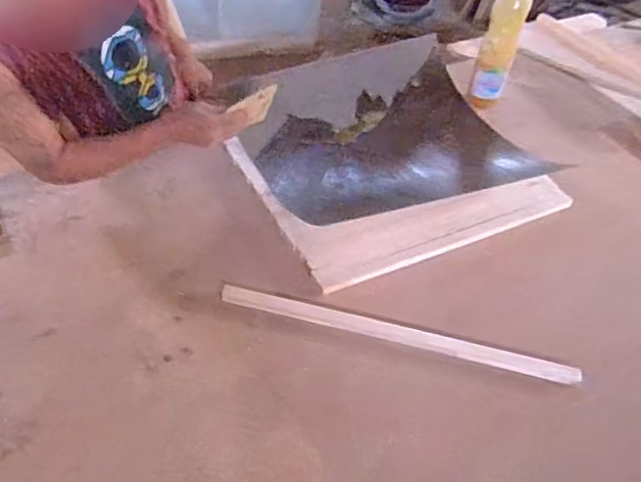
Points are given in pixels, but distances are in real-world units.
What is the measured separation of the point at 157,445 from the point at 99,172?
1.792 feet

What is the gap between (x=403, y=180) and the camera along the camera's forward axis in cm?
115.7

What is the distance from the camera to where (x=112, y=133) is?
3.455 ft

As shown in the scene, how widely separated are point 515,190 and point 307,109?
48.6 centimetres

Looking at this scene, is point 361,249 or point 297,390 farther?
point 361,249

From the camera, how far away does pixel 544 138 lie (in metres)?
1.34

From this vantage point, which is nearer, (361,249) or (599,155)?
(361,249)

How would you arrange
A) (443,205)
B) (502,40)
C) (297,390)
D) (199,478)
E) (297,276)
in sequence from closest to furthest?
(199,478), (297,390), (297,276), (443,205), (502,40)

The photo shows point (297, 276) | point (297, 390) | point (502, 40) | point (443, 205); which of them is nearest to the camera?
point (297, 390)

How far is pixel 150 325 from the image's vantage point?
0.93m

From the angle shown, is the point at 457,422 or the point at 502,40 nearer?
the point at 457,422

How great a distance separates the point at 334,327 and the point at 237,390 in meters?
0.19

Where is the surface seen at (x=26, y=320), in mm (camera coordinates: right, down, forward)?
(-485, 130, 904)

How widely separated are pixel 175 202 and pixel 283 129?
299mm

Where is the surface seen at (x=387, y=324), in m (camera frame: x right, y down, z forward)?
(0.105, 0.134, 0.928)

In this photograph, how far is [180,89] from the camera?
116.6 cm

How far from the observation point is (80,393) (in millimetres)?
823

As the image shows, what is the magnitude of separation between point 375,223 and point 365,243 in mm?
54

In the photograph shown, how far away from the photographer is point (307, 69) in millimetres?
1354

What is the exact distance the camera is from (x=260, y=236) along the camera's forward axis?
1059 mm

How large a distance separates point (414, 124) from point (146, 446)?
0.88m

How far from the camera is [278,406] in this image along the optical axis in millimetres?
864

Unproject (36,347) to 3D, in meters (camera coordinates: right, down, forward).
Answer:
(-0.452, 0.169, 0.871)
